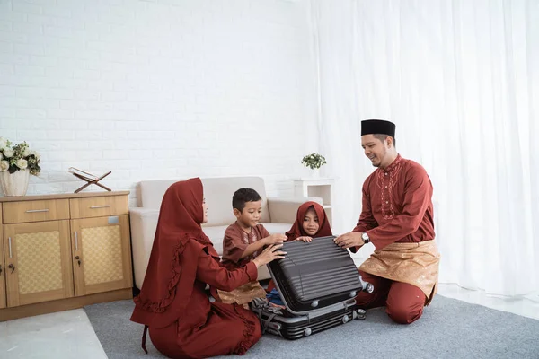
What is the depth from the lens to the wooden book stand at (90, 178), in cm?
367.1
